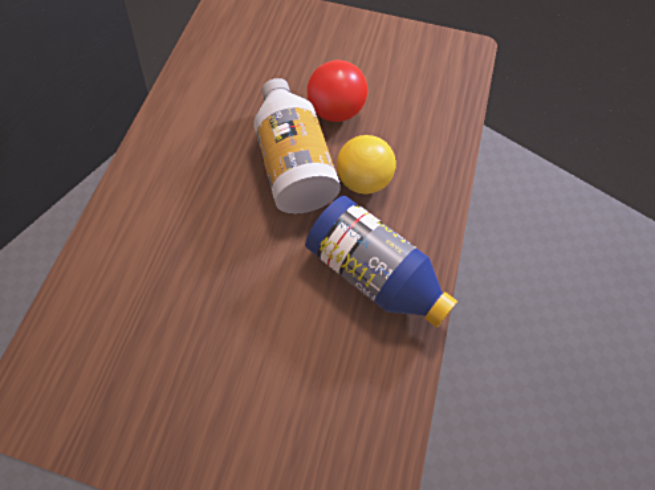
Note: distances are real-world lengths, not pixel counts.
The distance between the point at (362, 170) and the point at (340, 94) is 0.094 metres.
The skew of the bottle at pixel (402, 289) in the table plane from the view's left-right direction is 40 deg.
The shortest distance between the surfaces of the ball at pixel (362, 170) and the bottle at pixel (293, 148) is 0.005 metres.
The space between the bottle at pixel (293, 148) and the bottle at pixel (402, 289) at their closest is 0.015 metres.
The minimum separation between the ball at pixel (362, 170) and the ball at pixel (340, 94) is 0.036 metres.
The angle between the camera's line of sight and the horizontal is 62 deg.
